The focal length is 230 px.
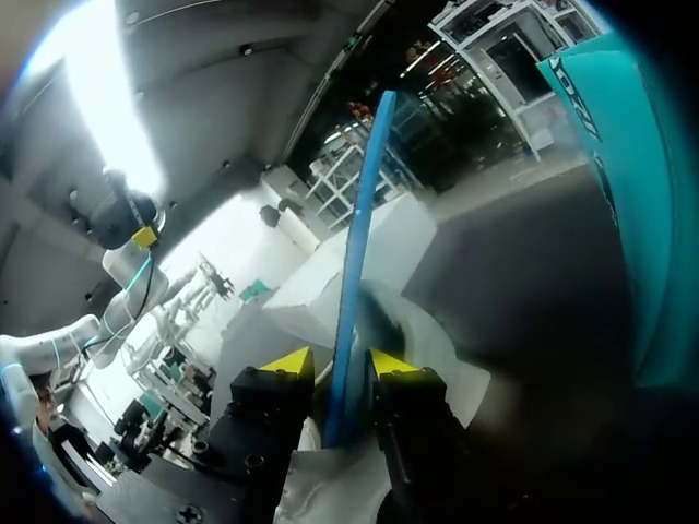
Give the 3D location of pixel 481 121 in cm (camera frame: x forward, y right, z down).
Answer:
(290.4, 242.9, -249.9)

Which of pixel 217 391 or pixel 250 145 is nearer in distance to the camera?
pixel 217 391

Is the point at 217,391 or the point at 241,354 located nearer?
the point at 217,391

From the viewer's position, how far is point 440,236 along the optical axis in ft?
1.301

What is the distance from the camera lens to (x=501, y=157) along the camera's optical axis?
7.980 feet

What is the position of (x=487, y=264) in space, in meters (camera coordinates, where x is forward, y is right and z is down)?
(0.238, 0.175, 0.000)

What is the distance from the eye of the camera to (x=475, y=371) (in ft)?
0.479

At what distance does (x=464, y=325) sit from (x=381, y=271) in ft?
0.526

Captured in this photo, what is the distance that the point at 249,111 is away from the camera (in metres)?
3.050

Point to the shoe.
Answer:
[426,340]

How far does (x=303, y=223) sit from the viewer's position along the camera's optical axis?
5135mm

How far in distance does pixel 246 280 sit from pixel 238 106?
128.29 inches

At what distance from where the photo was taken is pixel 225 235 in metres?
4.317

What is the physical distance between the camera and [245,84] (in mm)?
2379

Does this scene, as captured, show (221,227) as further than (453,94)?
Yes

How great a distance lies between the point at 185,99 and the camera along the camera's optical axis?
186.2 cm

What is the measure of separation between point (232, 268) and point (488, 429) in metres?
4.746

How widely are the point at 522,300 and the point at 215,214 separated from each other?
510.9cm
